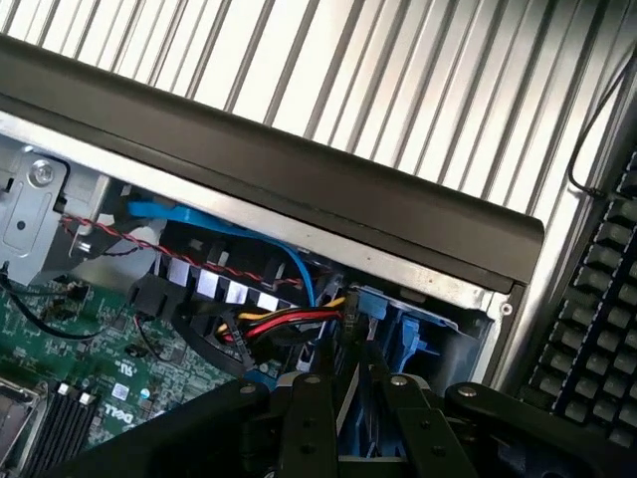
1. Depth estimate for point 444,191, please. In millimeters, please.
174 mm.
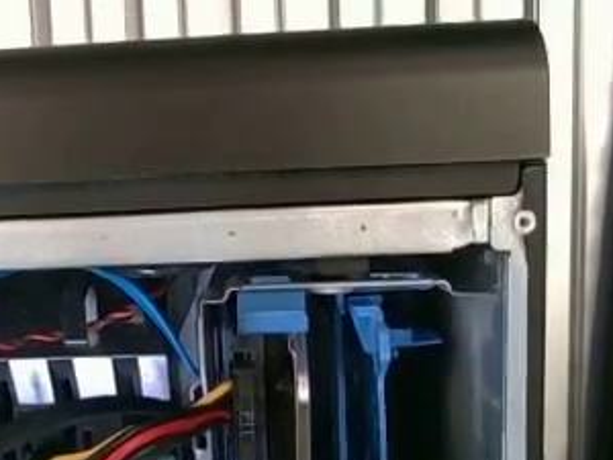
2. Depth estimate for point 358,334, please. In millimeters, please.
214 mm.
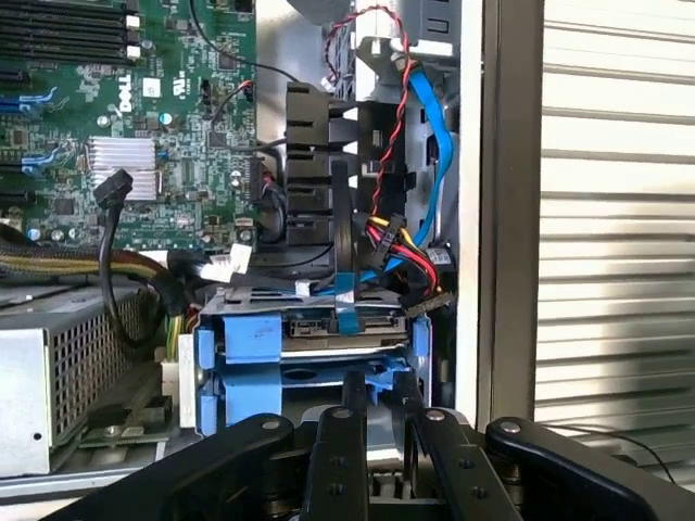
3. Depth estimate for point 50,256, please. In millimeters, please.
234 mm.
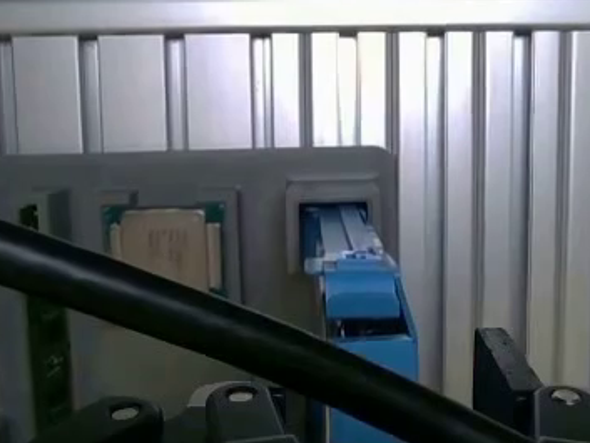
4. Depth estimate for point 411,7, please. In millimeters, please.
291 mm.
